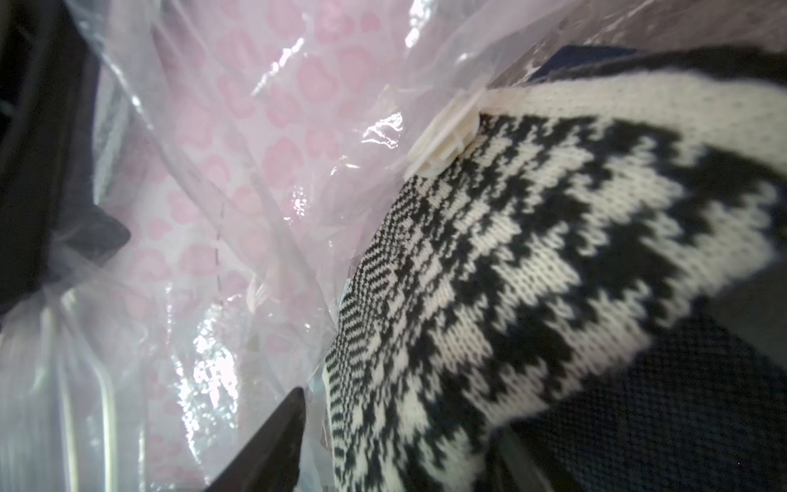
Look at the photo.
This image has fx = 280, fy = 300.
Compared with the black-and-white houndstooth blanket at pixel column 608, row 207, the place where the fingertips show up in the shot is lower.
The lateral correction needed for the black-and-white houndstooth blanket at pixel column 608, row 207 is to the right.
